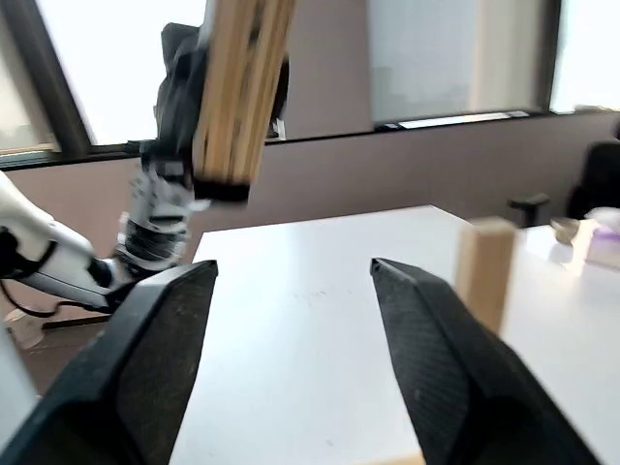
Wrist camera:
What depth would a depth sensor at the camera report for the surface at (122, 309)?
approximately 6.5 cm
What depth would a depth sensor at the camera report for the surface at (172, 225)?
approximately 33.1 cm
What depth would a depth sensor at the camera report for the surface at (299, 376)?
approximately 38.4 cm
